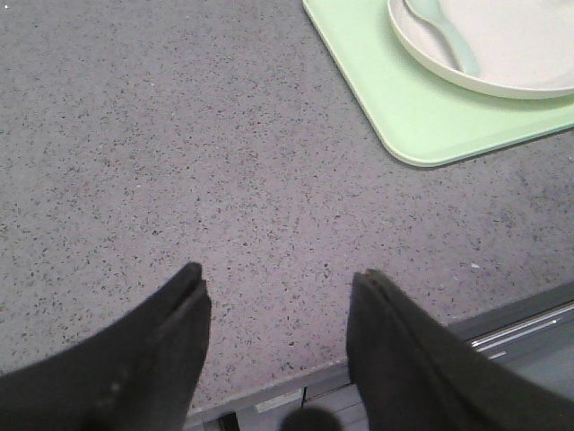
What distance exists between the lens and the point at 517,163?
0.36 metres

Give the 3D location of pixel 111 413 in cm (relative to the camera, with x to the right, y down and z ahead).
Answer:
(-2.6, 3.2, 6.5)

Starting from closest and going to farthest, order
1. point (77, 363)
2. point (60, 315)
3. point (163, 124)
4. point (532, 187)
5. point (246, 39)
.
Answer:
point (77, 363), point (60, 315), point (532, 187), point (163, 124), point (246, 39)

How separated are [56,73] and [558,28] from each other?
0.50 m

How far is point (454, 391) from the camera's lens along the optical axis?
0.228 ft

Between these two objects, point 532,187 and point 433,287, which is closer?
point 433,287

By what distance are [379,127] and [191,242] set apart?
181 millimetres

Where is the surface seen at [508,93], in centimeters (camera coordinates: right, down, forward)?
(18.5, -8.5, 37.0)

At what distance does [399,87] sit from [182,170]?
0.21 meters

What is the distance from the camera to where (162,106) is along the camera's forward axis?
39.8 centimetres

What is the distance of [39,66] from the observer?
429 mm

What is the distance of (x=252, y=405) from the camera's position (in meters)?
0.27

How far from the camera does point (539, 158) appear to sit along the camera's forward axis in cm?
36.3

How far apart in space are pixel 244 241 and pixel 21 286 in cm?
15.5

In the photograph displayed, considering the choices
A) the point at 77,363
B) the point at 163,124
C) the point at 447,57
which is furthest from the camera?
the point at 447,57

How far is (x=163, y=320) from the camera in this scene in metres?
0.09

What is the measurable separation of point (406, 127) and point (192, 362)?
31.8 cm

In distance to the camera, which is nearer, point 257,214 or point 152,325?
point 152,325

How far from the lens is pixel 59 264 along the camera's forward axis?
0.31 m

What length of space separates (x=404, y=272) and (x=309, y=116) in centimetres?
16.0

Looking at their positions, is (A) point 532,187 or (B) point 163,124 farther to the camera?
(B) point 163,124

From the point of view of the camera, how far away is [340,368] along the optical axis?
0.913 feet

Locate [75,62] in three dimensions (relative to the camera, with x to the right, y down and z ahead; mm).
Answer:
(-206, -129, 432)
